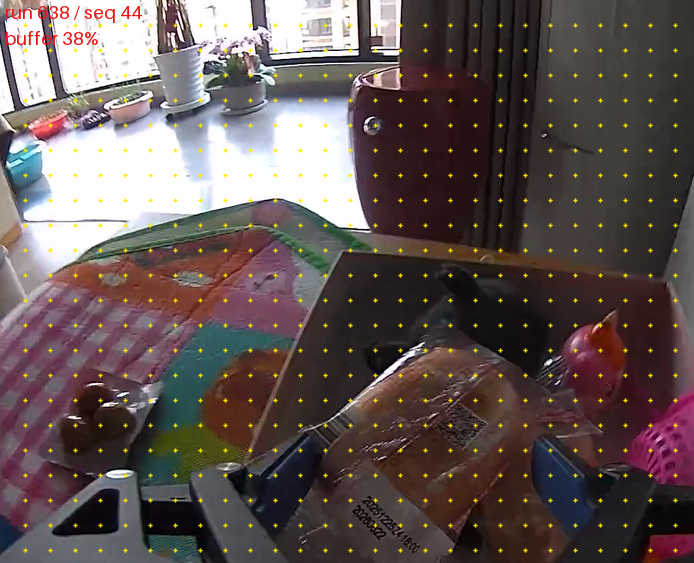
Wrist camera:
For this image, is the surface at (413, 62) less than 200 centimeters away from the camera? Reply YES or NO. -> YES.
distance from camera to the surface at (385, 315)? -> 27.9 centimeters.
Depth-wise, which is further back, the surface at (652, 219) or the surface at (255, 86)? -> The surface at (255, 86).
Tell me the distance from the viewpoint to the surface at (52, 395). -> 30.7 centimeters.
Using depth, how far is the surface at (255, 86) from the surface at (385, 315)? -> 273.1 centimeters.
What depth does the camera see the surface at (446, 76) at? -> 85.7 centimeters.
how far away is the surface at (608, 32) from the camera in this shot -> 63.2 centimeters.
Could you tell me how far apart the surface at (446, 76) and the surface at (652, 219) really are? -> 46.7 centimeters.
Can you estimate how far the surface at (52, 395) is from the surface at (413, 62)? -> 98.6 centimeters.
